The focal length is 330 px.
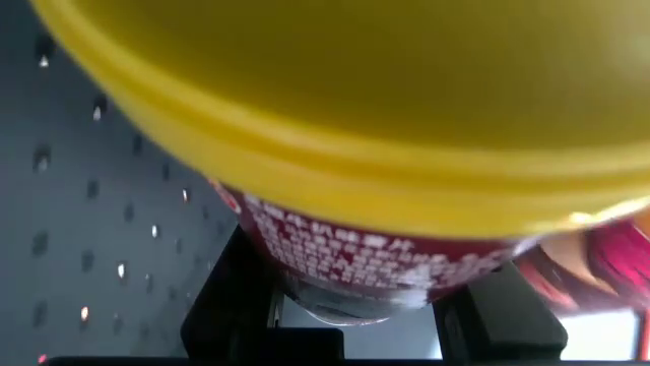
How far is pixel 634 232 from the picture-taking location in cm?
14.5

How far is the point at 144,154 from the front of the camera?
12.6 centimetres

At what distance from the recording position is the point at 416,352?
0.794ft

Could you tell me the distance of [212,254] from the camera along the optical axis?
0.683 feet

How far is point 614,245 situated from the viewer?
154mm

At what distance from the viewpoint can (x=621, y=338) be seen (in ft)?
0.788

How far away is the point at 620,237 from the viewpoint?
151mm

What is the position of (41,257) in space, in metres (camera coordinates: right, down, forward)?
(-0.090, 0.022, 0.105)

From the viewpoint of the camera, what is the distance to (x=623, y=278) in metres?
0.157

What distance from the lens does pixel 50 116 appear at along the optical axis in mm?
97
